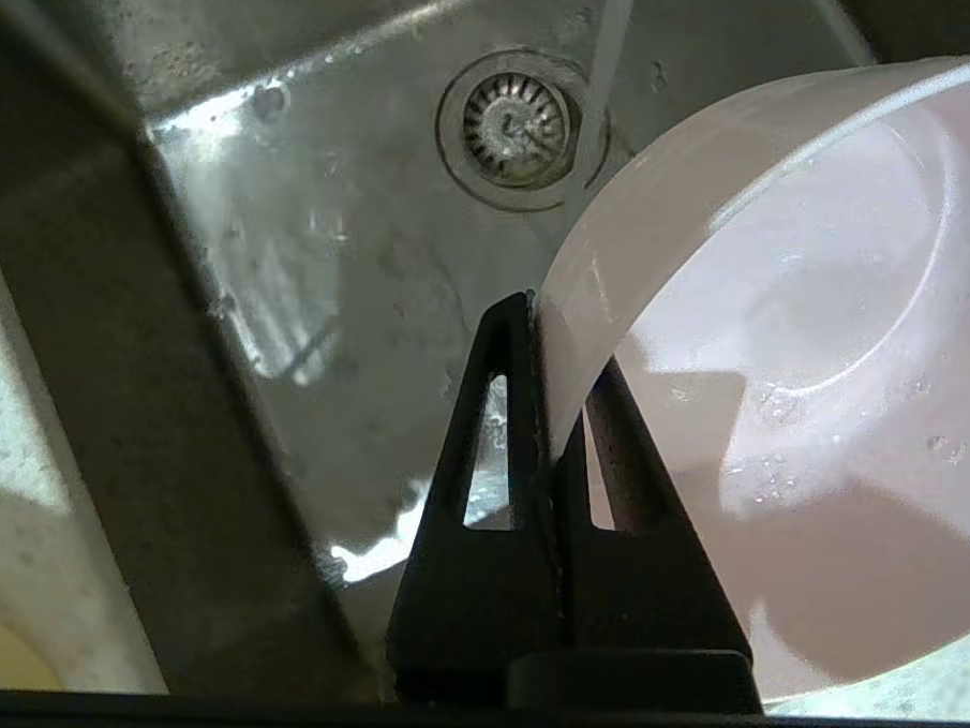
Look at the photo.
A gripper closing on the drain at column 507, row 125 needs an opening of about 9.7 centimetres.
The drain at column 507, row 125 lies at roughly 48.3 centimetres from the camera.
